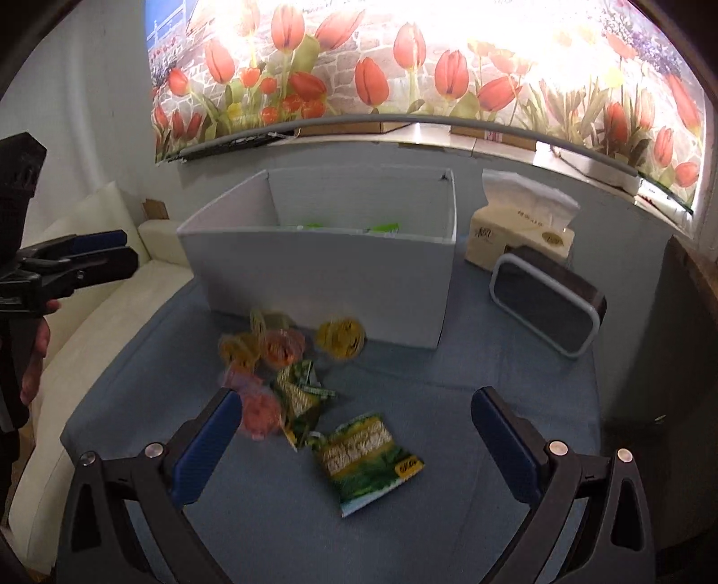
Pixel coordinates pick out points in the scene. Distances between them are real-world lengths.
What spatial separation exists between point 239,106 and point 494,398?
707 mm

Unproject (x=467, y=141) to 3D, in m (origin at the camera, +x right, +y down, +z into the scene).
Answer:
(0.240, -0.355, 0.465)

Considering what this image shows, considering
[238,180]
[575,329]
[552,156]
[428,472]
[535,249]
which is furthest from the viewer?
[238,180]

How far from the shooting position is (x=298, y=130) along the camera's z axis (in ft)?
1.810

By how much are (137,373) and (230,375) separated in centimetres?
17.5

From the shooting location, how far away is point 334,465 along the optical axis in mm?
177

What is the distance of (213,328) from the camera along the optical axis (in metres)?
0.311

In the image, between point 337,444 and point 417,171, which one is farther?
point 417,171

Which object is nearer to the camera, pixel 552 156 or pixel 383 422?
pixel 383 422

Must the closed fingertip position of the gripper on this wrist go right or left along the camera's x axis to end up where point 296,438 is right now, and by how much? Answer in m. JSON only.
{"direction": "left", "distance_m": 0.048}

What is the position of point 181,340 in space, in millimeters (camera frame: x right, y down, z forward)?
(-218, 38, 299)

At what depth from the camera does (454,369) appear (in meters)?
0.245

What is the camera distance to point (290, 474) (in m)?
0.186

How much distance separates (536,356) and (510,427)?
8.52 inches

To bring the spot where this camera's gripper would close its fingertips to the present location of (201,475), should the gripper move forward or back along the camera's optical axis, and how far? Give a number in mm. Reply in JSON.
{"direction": "back", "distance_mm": 63}

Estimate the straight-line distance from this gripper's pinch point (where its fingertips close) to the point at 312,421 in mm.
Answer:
104

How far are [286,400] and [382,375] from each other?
0.090m

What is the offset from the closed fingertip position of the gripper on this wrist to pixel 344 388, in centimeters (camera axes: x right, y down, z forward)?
(-1.0, 3.4, 11.3)

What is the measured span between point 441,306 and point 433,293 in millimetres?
15

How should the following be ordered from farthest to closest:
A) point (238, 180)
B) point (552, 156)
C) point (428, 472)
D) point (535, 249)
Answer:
point (238, 180), point (552, 156), point (535, 249), point (428, 472)

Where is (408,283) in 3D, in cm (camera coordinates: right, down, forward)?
(4.4, -2.2, 21.7)

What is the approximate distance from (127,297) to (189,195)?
481mm

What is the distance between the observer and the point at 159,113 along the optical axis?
1.689 feet

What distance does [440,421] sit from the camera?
0.209 metres

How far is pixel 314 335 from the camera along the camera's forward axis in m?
0.290

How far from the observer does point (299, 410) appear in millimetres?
198
